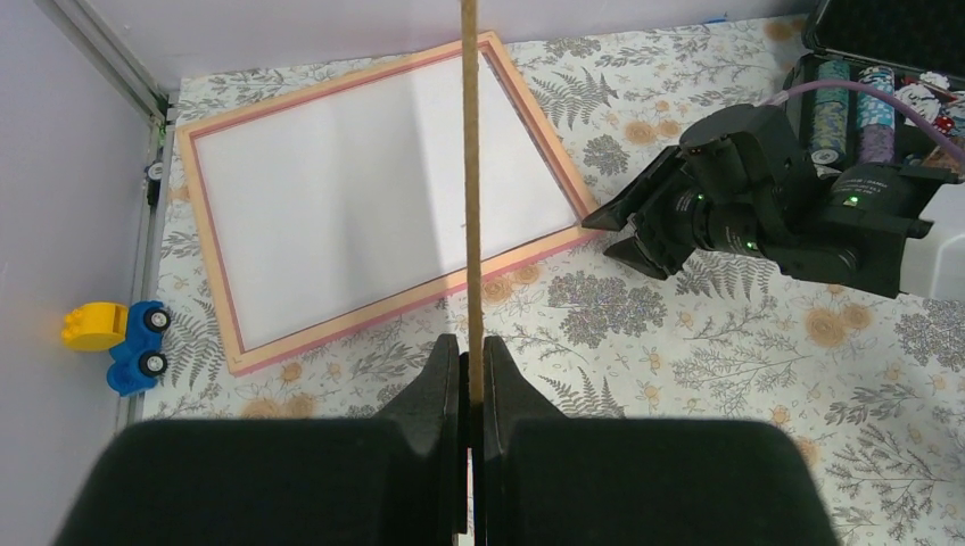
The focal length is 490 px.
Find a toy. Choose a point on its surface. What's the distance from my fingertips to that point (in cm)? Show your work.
Where the fingertips would meet: at (477, 340), depth ~ 14.9 cm
Toy: at (105, 327), depth ~ 46.7 cm
Ahead = object depth - fingertip depth = 46.7 - 14.9 = 31.8 cm
Right of the fingertips ~ -36.5 cm
Down from the fingertips ~ 2.8 cm
Distance = sqrt(ahead**2 + right**2 + down**2) = sqrt(31.8**2 + (-36.5)**2 + 2.8**2) = 48.5 cm
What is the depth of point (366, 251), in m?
0.56
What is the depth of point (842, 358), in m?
0.52
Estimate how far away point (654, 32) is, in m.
0.70
